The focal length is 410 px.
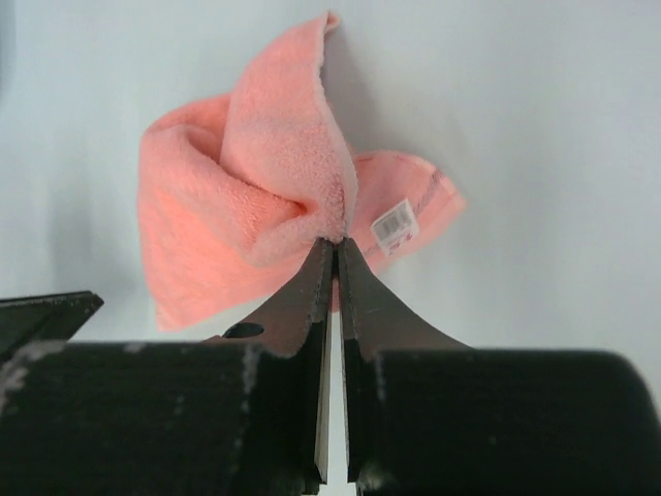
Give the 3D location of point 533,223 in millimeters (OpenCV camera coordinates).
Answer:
(149, -19, 298)

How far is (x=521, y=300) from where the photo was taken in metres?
0.296

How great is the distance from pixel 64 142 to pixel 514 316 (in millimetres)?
464

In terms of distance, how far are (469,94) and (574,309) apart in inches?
7.27

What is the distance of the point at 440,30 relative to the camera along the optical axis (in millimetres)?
332

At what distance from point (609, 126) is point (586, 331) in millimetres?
151

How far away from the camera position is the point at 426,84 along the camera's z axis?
1.084ft

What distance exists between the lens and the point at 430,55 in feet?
1.090

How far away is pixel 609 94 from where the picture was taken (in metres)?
0.291

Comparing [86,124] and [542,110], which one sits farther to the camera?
[86,124]

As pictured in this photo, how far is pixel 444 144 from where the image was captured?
1.050 feet

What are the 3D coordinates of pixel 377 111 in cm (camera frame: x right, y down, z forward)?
(3.6, -11.9, 34.0)

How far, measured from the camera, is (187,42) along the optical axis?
0.381 metres

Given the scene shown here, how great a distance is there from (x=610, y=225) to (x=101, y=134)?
18.22 inches

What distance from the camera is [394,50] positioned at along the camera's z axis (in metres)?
0.341

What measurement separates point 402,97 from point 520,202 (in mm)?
129

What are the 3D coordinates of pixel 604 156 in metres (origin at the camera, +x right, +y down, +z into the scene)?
(0.198, -0.068, 0.288)

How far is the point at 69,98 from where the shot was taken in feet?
1.360

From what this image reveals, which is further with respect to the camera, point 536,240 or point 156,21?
point 156,21

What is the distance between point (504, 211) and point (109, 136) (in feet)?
1.240
